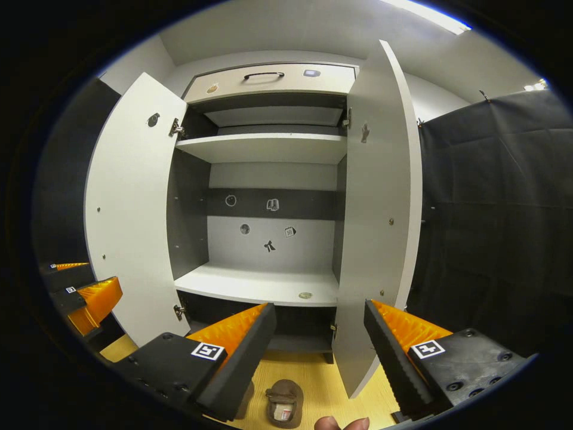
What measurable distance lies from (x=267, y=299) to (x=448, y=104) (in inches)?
86.14

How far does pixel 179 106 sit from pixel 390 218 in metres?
0.607

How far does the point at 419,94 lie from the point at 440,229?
4.472 ft

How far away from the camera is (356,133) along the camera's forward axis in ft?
1.133

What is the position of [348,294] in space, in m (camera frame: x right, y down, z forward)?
(0.118, 0.177, 0.333)

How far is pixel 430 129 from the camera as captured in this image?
92.3cm

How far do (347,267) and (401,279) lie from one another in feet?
0.677

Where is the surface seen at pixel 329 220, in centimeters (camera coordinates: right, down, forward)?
(16.1, 2.1, 70.1)

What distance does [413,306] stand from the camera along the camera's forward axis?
0.934m

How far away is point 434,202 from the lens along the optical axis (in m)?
0.898

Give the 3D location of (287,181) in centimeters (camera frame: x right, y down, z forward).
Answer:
(0.1, -14.4, 71.6)

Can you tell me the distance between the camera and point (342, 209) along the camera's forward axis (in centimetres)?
58.0

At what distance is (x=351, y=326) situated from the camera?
28.4 centimetres

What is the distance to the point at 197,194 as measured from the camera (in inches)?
25.53

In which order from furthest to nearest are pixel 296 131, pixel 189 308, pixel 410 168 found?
pixel 296 131 → pixel 189 308 → pixel 410 168

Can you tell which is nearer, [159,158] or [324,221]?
[159,158]

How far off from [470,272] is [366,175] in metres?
0.876

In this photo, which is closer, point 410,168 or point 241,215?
point 410,168

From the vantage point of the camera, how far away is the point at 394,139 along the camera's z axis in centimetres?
18.3

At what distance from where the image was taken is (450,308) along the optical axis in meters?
0.621

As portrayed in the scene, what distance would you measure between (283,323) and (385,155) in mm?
660

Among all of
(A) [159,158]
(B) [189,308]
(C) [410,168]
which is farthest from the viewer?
(B) [189,308]

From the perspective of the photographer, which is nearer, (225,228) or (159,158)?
(159,158)
